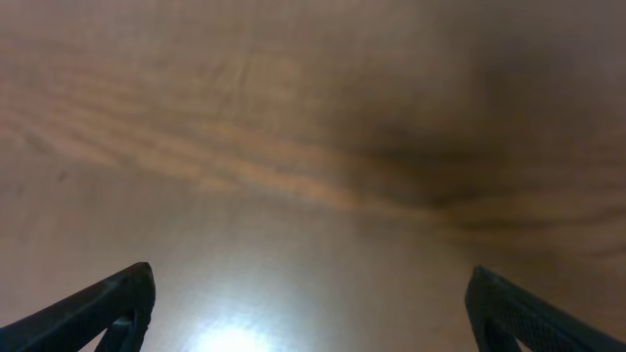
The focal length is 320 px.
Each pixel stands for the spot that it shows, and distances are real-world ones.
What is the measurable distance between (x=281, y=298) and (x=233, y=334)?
4.2 cm

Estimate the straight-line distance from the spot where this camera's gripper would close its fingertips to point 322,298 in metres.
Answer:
0.136

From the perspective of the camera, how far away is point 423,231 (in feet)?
0.729

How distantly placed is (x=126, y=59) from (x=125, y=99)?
1.51 inches

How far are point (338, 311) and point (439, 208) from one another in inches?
3.95

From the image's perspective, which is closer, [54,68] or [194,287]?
[194,287]

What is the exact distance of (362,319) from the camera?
0.215m

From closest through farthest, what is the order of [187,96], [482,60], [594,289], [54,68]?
[594,289] < [482,60] < [187,96] < [54,68]

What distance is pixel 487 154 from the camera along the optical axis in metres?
0.227

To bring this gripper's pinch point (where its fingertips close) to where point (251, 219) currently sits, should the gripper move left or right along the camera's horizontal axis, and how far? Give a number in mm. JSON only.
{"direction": "left", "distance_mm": 43}

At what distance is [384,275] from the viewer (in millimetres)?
219

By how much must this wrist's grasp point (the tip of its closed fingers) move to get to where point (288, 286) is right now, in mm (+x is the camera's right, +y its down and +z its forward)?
(-15, 45, 130)

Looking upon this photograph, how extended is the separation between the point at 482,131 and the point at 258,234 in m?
0.181

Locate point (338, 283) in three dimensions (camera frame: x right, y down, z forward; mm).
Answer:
(20, 76, 222)

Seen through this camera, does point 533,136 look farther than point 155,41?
No

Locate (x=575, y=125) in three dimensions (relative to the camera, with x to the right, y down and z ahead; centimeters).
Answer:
(18.9, -3.5, 22.4)

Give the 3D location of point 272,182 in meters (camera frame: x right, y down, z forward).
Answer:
(-0.029, 0.006, 0.241)

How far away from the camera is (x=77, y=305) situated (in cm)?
6.7

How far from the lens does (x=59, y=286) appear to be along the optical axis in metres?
0.244

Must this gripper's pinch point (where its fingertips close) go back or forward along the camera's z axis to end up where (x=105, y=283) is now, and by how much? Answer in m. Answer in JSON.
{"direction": "back", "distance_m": 0.017}

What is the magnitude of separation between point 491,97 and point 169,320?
0.946ft

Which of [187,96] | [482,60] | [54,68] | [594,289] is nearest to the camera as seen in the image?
[594,289]

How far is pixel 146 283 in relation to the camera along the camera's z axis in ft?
0.302

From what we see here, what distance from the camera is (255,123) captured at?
0.251m

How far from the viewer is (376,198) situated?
230 mm

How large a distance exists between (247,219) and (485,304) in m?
0.178
